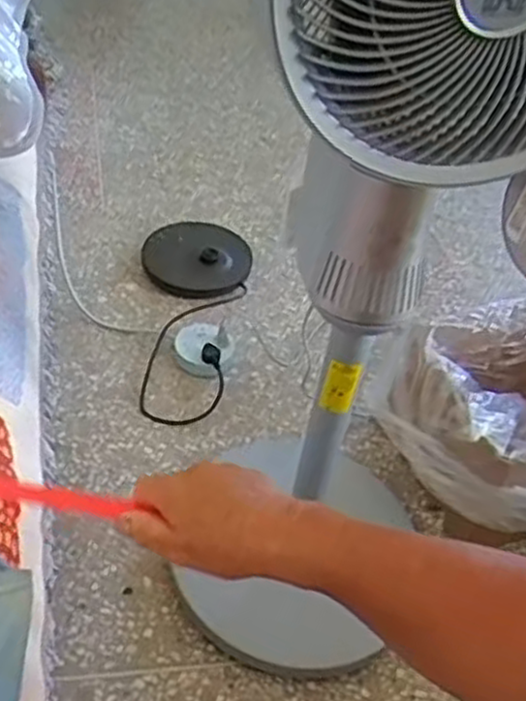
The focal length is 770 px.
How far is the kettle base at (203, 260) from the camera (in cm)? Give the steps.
Edges: (140, 259), (253, 259)
True span ≈ 21.4 cm
Span in pixels = 253 − 140 = 113 px
Depth = focal length × true span / span in pixels = 770 × 21.4 / 113 = 145.8 cm
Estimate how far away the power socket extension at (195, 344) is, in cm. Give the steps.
Edges: (173, 350), (235, 350)
True span ≈ 10.4 cm
Span in pixels = 235 − 173 = 62 px
Depth = focal length × true span / span in pixels = 770 × 10.4 / 62 = 129.2 cm
